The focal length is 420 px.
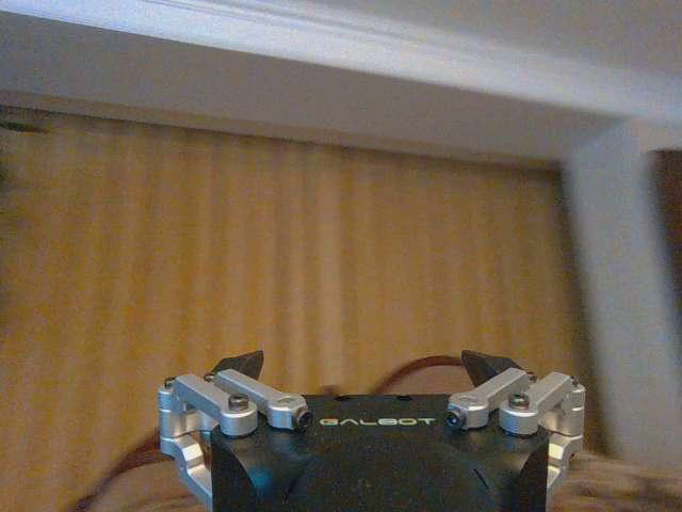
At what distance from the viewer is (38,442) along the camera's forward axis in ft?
4.26

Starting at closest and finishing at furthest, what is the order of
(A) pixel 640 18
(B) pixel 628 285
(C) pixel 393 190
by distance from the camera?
(A) pixel 640 18
(B) pixel 628 285
(C) pixel 393 190

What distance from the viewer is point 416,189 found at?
1.93m

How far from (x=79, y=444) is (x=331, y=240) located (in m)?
1.12

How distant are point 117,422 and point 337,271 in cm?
93.3

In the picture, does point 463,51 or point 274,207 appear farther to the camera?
point 274,207

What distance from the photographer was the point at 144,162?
159.2 cm

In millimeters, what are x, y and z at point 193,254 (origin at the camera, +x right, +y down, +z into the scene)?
(-558, -25, 1564)

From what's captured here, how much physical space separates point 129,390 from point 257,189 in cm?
87.1

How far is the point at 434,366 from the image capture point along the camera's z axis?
1494 millimetres

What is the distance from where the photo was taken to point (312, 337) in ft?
5.29

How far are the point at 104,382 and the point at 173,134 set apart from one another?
0.95m

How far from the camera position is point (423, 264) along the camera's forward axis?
6.057ft

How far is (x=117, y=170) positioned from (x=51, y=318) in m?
0.57

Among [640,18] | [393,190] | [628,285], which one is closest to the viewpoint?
[640,18]

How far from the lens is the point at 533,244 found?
2044 millimetres

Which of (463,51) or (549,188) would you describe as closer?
(463,51)

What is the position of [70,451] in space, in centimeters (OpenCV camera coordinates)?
(-86.4, 60.5, 132.0)

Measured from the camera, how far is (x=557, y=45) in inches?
58.85

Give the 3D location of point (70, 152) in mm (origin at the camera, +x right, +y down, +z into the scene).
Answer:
(-983, -395, 1504)

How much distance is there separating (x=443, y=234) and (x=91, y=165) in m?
1.45

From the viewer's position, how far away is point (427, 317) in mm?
1781

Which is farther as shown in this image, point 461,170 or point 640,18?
point 461,170
